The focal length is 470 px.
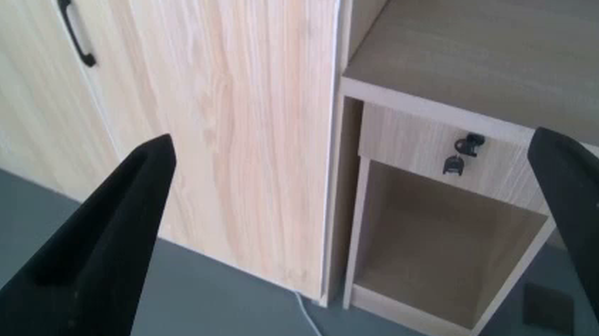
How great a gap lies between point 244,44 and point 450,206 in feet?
2.411

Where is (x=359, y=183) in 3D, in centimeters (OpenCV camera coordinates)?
(9.6, 2.6, 73.7)

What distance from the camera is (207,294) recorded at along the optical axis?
1133mm

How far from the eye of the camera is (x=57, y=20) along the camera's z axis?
0.720 metres

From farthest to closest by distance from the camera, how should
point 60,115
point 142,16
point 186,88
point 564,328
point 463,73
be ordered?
point 564,328
point 60,115
point 186,88
point 142,16
point 463,73

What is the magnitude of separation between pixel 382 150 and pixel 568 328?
0.756 meters

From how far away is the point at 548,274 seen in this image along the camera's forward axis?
44.33 inches

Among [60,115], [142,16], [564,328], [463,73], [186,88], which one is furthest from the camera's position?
[564,328]

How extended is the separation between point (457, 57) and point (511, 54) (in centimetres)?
7.2

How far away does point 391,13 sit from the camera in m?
0.655

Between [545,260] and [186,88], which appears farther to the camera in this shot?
[545,260]

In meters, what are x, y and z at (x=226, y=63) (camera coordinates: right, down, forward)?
(-0.099, -0.143, 0.632)

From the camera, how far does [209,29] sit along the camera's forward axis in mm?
600

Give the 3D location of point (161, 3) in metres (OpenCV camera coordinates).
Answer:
(-0.180, -0.214, 0.603)

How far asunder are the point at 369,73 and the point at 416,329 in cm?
70.7

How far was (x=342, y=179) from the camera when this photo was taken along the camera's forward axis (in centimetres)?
75.0

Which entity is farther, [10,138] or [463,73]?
[10,138]

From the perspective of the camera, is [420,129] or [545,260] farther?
[545,260]

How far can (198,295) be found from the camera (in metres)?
1.132

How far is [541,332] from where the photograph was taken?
104.5cm

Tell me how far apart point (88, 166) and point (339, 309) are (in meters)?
0.673

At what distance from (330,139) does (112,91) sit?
1.309 feet

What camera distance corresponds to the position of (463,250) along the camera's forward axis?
1.056 metres
